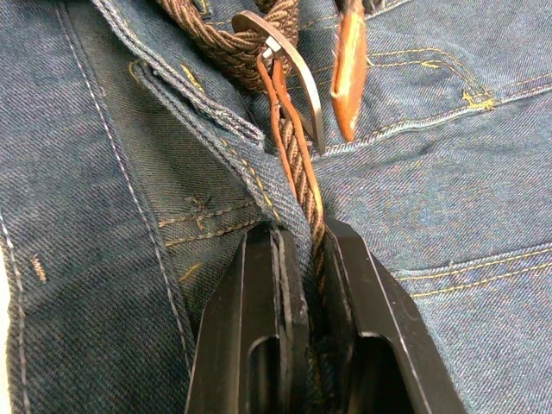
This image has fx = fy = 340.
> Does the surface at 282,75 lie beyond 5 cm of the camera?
Yep.
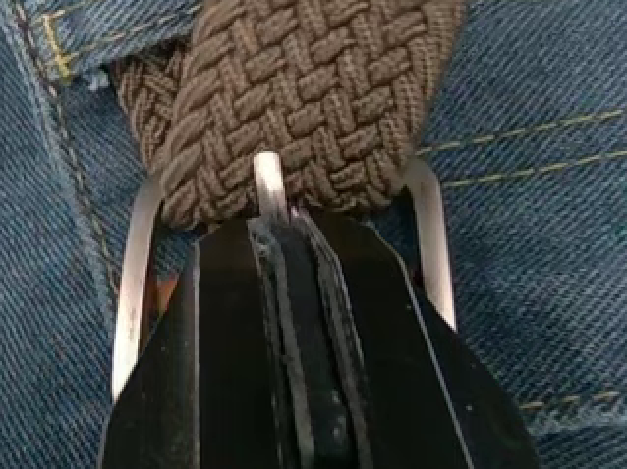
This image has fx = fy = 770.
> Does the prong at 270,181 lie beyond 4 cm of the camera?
Yep.
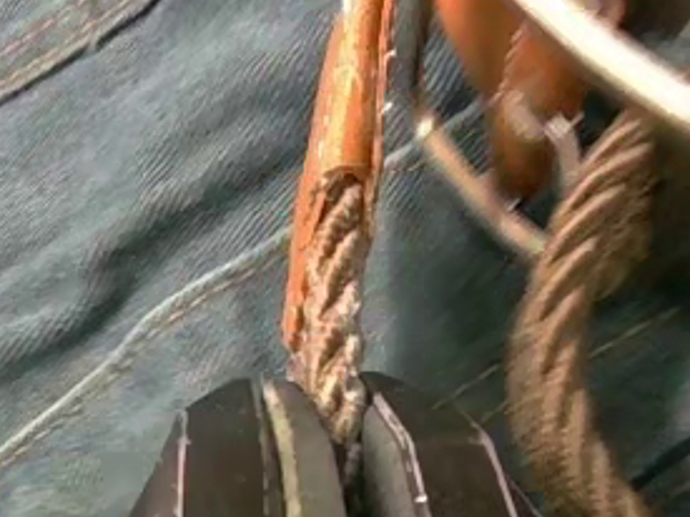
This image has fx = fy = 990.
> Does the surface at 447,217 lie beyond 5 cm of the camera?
Yep.
